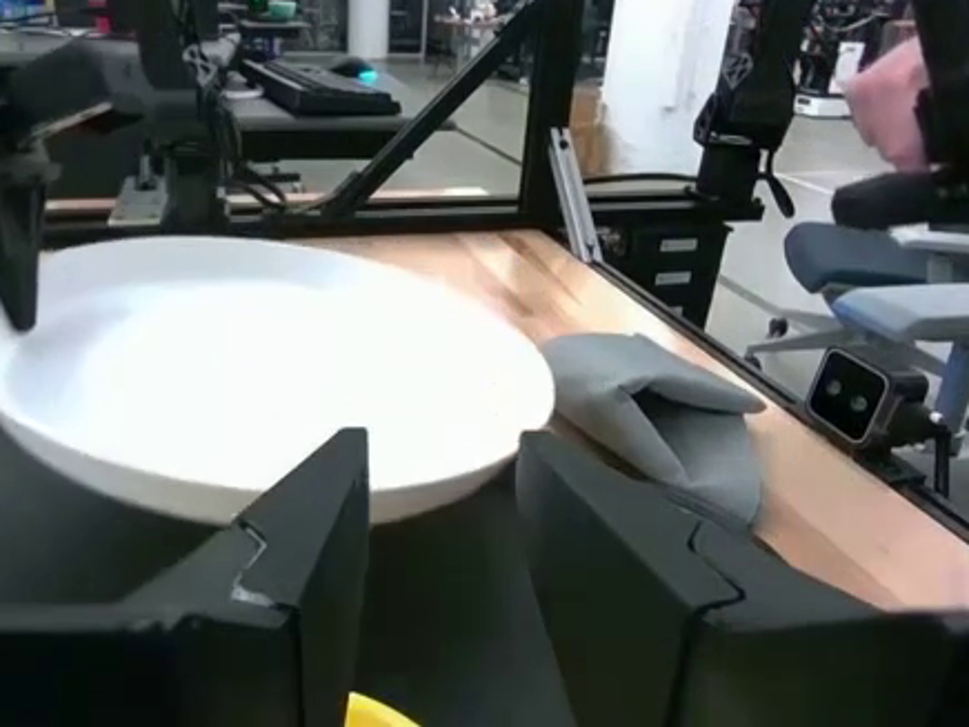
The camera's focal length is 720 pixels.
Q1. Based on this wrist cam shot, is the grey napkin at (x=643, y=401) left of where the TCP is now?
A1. No.

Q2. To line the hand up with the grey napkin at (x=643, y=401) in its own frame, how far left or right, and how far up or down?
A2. 5.4 in to the right, 4.7 in down.

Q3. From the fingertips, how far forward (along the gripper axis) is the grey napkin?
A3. 10.8 in.

